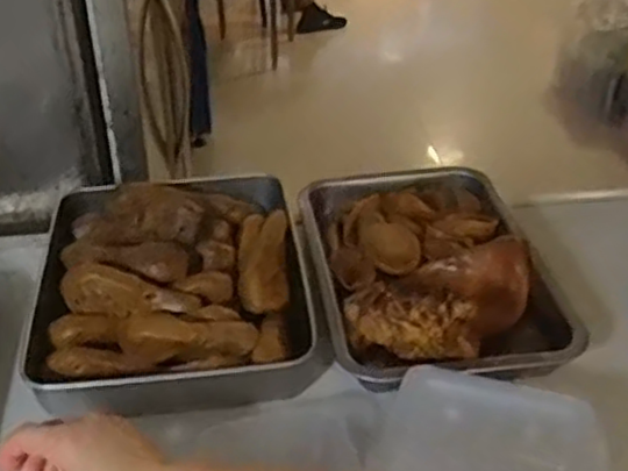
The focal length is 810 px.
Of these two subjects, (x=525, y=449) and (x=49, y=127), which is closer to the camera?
(x=525, y=449)

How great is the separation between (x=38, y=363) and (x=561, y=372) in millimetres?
433

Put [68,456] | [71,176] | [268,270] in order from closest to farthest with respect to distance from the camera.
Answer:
[68,456]
[268,270]
[71,176]

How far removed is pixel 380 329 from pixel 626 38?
220.7 centimetres

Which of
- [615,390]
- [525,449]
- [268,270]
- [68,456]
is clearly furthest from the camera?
[268,270]

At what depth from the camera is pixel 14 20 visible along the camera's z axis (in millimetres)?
787

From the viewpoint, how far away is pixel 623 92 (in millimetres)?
2724

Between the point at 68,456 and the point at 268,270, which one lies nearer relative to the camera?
the point at 68,456

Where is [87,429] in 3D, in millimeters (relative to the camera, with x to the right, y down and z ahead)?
(-146, 125, 518)

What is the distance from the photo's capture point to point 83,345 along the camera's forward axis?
0.67 m

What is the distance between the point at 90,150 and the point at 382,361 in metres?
0.38

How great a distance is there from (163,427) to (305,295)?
0.16 metres

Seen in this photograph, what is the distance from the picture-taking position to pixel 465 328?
0.68 metres

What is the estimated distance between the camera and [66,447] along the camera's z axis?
51.2 cm

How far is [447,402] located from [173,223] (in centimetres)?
32.2

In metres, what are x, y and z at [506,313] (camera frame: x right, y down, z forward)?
(0.170, 0.069, 0.740)

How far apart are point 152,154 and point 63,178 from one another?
56.2cm

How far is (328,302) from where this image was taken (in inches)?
28.52

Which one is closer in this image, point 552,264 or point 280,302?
point 280,302

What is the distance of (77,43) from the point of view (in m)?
0.78

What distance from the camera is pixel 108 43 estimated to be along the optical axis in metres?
0.80

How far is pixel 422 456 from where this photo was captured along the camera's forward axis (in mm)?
583

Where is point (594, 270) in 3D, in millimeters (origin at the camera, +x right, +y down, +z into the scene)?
(274, 33, 816)
